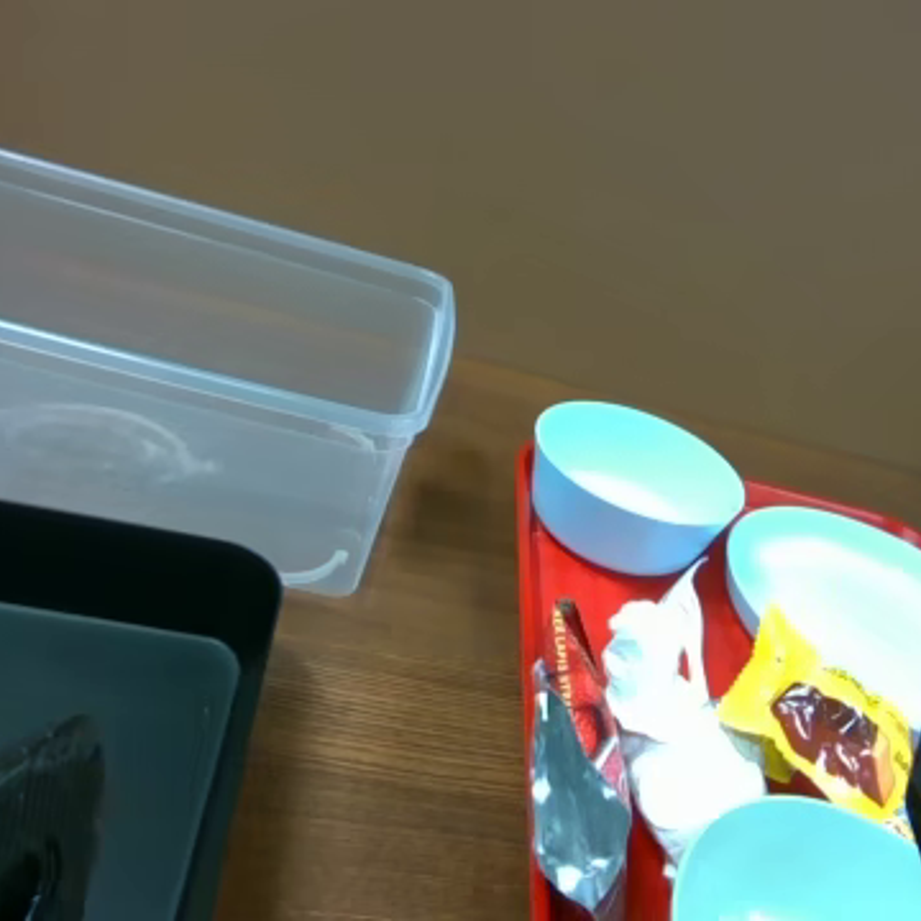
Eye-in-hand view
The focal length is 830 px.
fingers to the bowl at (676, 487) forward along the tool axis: 36 cm
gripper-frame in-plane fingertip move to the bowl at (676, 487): 9 cm to the right; 15 cm down
